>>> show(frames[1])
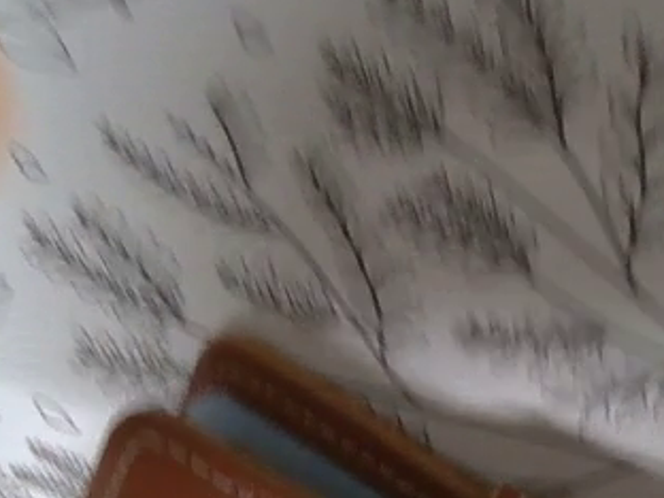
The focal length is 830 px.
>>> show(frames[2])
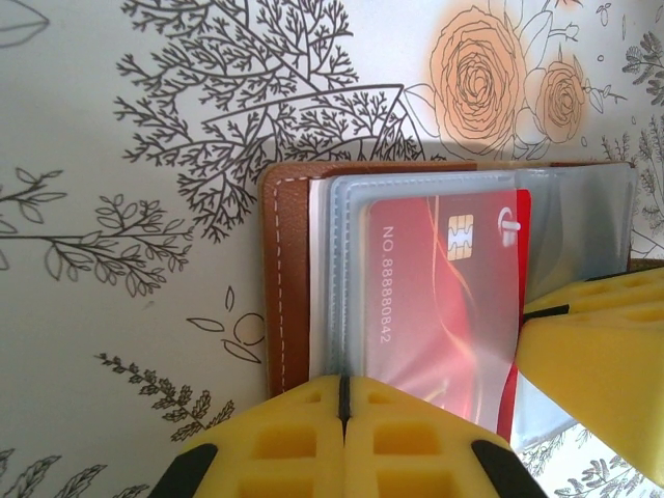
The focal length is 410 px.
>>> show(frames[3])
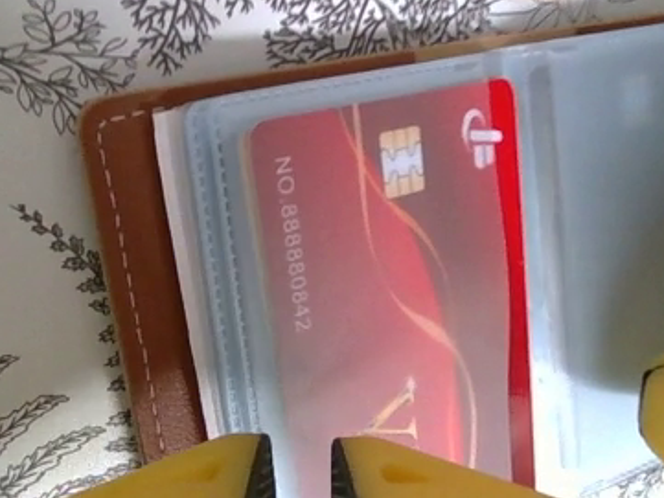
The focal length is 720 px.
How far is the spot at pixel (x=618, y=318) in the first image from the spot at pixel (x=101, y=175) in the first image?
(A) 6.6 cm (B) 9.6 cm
A
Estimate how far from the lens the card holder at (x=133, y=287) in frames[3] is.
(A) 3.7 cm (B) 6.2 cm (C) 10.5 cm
C
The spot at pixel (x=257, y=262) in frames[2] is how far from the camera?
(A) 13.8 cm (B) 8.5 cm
B
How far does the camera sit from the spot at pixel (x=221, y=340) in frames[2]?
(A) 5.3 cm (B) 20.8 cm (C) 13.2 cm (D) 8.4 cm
D
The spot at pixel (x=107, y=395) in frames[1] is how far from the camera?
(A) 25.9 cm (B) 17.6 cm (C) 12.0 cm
C
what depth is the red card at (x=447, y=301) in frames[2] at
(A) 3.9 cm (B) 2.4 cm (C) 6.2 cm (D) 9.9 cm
D
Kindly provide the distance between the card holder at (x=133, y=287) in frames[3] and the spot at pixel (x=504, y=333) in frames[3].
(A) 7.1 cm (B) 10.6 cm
A
